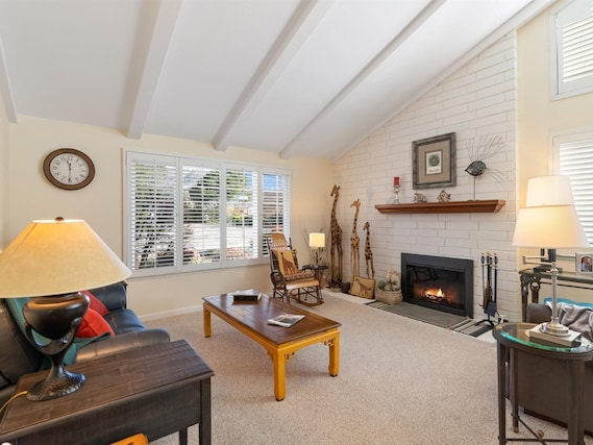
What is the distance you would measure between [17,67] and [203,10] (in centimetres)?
190

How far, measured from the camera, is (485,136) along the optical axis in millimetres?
3841

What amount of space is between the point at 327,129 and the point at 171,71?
2.56 m

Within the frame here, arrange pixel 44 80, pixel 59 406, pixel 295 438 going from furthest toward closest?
pixel 44 80 → pixel 295 438 → pixel 59 406

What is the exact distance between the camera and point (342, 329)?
3653 mm

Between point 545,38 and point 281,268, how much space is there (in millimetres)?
4432

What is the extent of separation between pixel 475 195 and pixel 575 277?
4.73ft

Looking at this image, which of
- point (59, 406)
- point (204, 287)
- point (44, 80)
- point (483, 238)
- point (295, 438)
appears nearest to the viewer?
point (59, 406)

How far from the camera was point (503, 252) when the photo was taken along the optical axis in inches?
144

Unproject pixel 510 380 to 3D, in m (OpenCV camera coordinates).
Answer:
(1.49, 1.10, 2.06)

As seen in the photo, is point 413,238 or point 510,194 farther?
point 413,238

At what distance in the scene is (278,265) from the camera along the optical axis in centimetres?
471

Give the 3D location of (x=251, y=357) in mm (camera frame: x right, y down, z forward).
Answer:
(-436, 1326, 2943)

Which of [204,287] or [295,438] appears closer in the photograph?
[295,438]

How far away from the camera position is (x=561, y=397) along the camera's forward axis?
6.09 ft

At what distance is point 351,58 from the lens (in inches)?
140

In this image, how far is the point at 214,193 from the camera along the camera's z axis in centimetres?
467

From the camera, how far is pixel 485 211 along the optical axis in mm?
3704

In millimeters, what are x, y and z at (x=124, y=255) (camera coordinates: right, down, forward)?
(-2243, 436, 3957)

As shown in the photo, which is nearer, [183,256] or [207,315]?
[207,315]

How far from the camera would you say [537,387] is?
6.41ft

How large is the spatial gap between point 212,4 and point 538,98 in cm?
373

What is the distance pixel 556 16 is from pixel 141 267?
590 cm
